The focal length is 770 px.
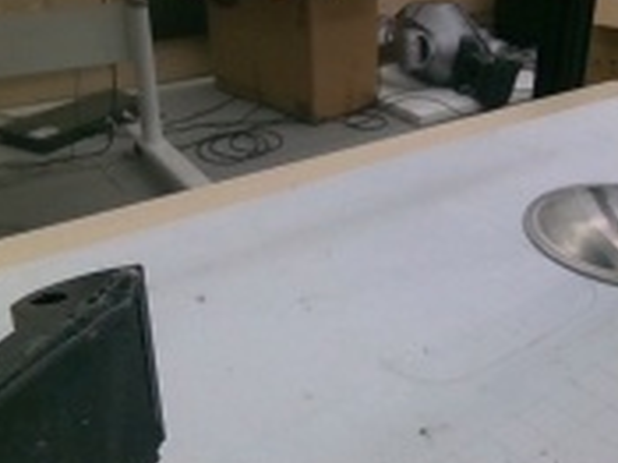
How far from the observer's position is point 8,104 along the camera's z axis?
7.830ft

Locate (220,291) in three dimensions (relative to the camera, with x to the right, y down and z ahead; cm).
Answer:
(-4.7, 3.4, 44.0)

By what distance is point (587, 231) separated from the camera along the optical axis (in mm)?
477

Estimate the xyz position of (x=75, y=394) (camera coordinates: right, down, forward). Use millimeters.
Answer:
(-21, 15, 75)

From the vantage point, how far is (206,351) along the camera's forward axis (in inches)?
15.41

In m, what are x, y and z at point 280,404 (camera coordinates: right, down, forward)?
(-0.011, 0.078, 0.353)

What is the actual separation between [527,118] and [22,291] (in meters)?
0.462

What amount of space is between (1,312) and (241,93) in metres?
2.234

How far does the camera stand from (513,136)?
2.173 ft

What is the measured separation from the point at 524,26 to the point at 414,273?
274.8cm

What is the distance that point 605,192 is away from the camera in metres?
0.518

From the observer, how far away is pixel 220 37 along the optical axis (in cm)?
259.3

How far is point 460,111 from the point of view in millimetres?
2452

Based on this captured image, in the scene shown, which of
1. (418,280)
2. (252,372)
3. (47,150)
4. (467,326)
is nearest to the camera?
(252,372)

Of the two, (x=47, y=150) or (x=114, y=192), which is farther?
(x=47, y=150)

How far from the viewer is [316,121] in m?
2.394

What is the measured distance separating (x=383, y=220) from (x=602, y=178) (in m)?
0.194

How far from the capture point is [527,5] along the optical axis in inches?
115.82

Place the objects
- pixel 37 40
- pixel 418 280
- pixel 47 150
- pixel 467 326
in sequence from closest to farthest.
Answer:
1. pixel 467 326
2. pixel 418 280
3. pixel 37 40
4. pixel 47 150

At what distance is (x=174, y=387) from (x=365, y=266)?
14.2 centimetres

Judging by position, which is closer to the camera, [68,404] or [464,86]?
[68,404]

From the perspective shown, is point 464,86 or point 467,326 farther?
point 464,86

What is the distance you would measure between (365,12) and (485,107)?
500 mm
